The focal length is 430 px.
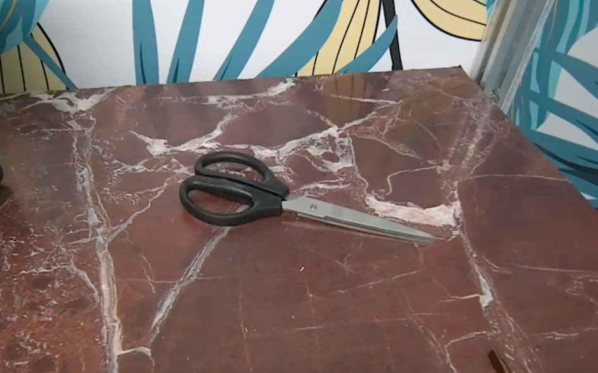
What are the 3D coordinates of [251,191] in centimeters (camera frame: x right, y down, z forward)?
(-3.3, 0.5, 29.1)

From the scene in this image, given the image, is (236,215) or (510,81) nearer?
(236,215)

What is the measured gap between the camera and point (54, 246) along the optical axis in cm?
25.4

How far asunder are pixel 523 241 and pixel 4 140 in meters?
0.388

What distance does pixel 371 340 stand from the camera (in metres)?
0.225

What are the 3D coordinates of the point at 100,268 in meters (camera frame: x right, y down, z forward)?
(-0.120, 0.046, 0.245)

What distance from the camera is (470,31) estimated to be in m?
0.470

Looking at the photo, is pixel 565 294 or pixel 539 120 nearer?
pixel 565 294

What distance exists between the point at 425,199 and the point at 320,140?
0.314 feet

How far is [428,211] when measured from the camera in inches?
12.02

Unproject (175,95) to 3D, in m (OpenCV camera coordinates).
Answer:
(-0.115, -0.075, 0.397)

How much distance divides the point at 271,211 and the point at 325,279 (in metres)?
0.060

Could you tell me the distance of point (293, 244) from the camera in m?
0.272

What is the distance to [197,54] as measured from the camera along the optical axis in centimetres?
42.4

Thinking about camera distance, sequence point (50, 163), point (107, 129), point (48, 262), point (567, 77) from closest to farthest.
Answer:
1. point (48, 262)
2. point (50, 163)
3. point (107, 129)
4. point (567, 77)

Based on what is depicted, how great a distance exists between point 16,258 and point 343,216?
20.7 centimetres

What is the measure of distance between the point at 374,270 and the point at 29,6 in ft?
1.157

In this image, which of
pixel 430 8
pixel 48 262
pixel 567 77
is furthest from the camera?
pixel 430 8

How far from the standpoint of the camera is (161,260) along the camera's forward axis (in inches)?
9.97

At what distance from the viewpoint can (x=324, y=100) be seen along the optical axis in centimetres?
40.8

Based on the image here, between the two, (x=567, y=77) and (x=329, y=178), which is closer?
(x=329, y=178)

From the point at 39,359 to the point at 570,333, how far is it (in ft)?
0.928

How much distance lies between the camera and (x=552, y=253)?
0.929 feet
